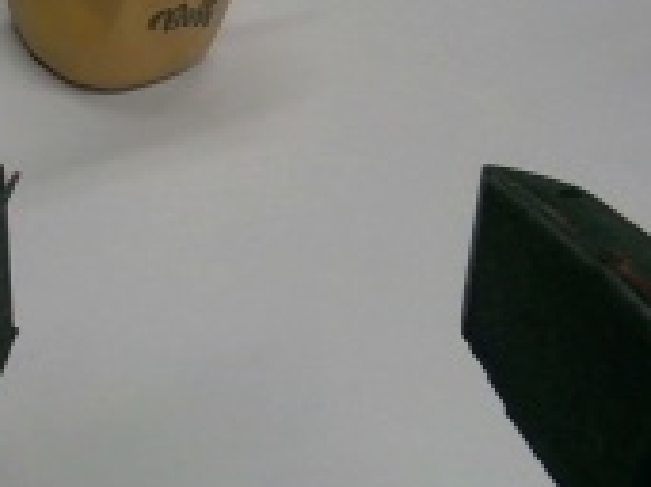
Say the depth of the surface at (462,81). Answer in cm. A rough figure will do. Number only.
40
Looking at this photo, is the surface at (584,184) or the surface at (630,412) farther from where the picture was taken?
surface at (584,184)
Which is the more faraway one, the surface at (599,214) or the surface at (13,108)?
surface at (13,108)
How far would I have to move to get from the surface at (47,253) to the surface at (630,412) in a straight line (cm)? A rough figure will do. Number only.
19
What's the depth of the surface at (603,249) in this frame (cm)? A rough figure will do. Number only.
9
How far apart are the surface at (462,81) and the surface at (13,108) in real space, point to point (cm)? A rough figure will do. Number only.
21
Can you tell how far the surface at (47,253) is from the camera (cm)? A rough figure will do. Number only.
24
